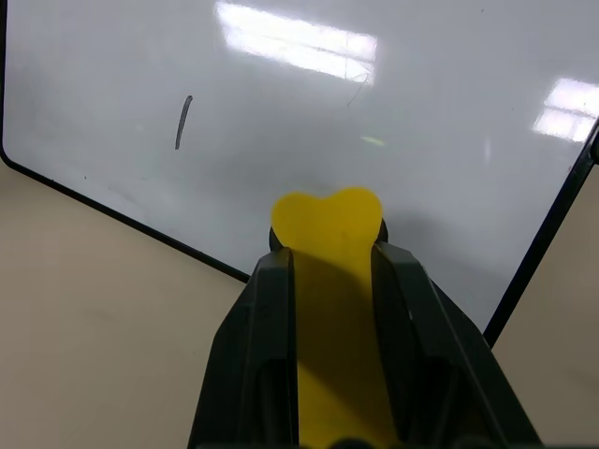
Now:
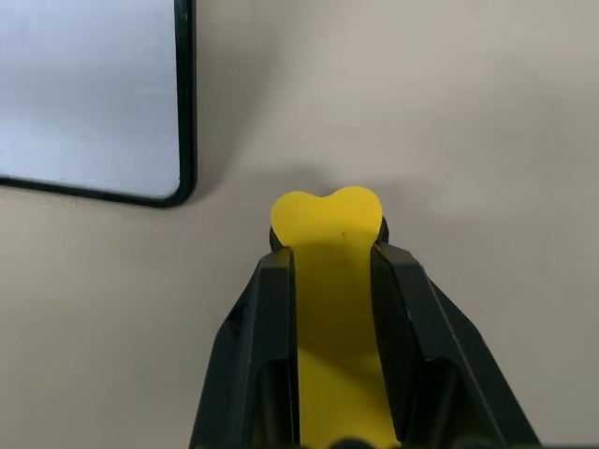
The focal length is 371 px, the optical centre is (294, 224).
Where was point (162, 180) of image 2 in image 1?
hidden
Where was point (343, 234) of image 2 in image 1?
moved
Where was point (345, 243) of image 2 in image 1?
moved
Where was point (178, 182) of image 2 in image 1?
hidden
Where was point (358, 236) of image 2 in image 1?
moved
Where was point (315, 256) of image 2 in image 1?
moved
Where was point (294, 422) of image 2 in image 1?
on the gripper
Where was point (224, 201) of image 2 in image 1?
hidden
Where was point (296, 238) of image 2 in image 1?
moved
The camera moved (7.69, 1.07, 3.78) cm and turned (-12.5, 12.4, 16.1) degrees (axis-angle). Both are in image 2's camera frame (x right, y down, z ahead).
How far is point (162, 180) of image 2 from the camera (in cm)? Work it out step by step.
Same point in image 1: hidden, so can't triangulate
Estimated depth ~ 13.1 cm
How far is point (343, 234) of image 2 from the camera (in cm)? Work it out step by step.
Same point in image 1: it moved, so can't triangulate
Estimated depth ~ 9.7 cm
